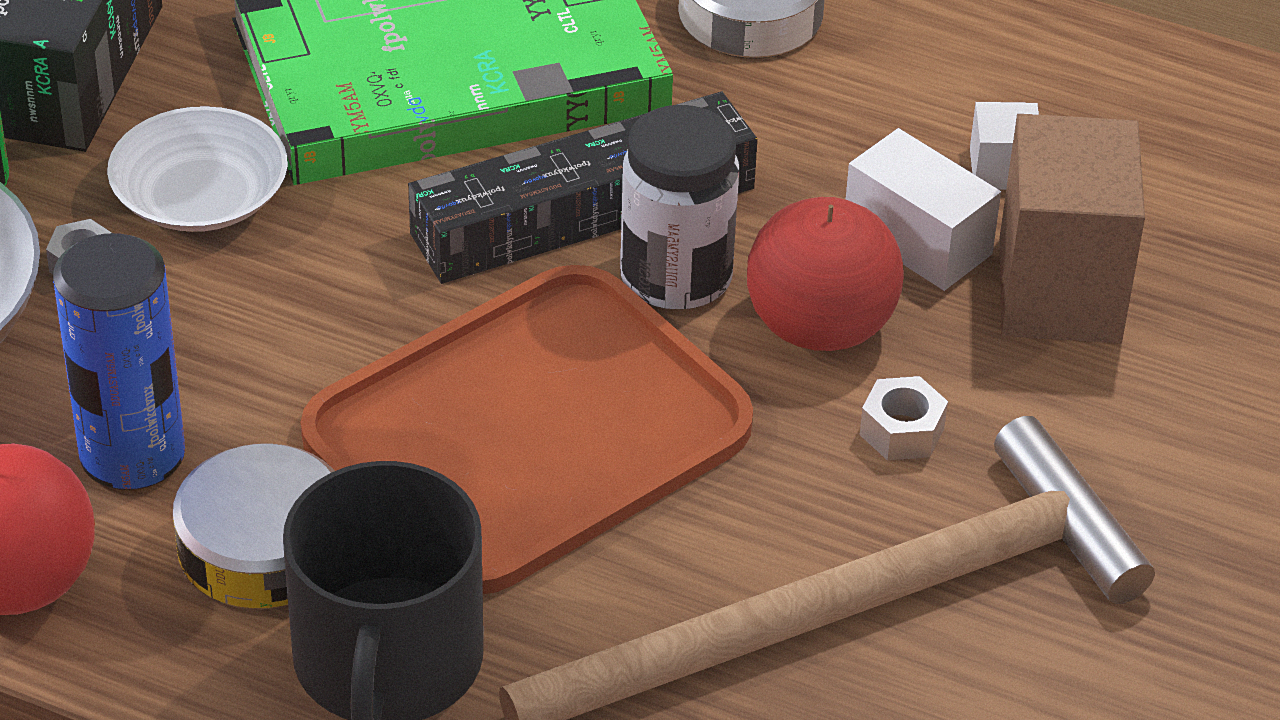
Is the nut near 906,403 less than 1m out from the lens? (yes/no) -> No
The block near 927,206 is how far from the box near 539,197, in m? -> 0.21m
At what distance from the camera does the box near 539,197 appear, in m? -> 1.72m
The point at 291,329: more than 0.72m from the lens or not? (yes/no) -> Yes
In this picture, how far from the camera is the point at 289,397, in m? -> 1.66m
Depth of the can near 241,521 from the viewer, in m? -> 1.55m
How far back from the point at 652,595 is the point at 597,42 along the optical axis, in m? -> 0.25m
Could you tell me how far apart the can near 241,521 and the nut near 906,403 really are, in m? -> 0.35m
